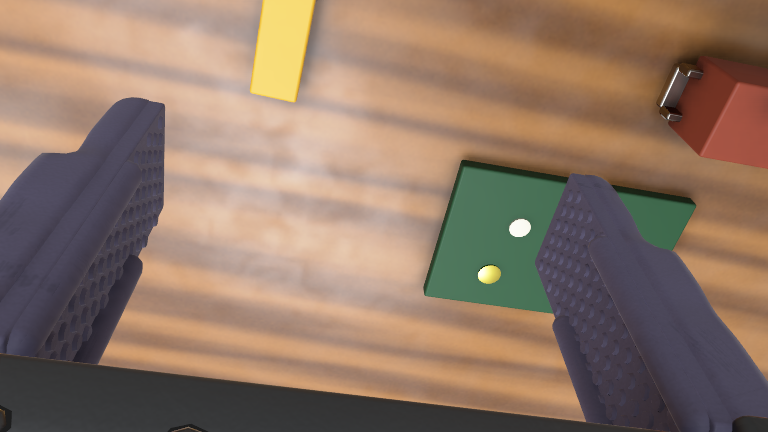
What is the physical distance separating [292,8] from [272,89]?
5.2cm

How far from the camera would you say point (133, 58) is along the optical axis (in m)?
0.405

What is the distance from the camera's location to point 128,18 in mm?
391

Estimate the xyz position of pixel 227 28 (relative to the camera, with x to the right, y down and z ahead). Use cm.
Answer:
(-9.8, -11.8, 39.7)

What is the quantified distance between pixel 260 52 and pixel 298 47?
2.3cm

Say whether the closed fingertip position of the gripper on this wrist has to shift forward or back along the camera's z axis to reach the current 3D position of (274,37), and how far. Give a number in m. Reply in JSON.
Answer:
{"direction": "forward", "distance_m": 0.225}

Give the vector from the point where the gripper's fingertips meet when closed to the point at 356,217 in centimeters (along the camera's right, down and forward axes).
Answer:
(-1.6, 0.8, 32.2)

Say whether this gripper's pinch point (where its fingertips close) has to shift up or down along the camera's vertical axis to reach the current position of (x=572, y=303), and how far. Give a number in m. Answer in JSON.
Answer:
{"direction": "down", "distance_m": 0.026}

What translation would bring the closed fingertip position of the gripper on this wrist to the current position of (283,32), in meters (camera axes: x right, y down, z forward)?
(-0.056, -0.103, 0.224)

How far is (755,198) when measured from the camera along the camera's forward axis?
1.568 feet

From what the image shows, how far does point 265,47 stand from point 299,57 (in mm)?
21

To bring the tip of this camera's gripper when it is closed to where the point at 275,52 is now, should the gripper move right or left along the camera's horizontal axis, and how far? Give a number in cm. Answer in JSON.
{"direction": "left", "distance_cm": 6.2}

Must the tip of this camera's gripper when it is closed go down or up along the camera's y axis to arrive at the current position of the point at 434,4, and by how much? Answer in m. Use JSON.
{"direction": "up", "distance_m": 0.125}

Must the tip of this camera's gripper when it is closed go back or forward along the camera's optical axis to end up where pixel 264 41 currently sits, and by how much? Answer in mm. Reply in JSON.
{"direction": "forward", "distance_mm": 226}

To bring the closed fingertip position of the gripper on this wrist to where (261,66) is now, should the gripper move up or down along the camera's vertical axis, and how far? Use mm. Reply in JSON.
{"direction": "up", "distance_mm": 85}

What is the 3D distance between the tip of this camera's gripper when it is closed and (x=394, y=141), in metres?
0.293

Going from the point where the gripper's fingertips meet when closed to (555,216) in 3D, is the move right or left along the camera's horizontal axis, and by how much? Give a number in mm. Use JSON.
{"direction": "right", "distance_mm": 47}

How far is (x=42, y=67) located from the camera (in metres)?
0.406

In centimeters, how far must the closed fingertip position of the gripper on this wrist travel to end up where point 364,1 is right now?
26.9

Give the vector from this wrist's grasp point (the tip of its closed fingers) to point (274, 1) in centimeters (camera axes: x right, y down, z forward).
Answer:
(-5.9, -11.8, 21.4)
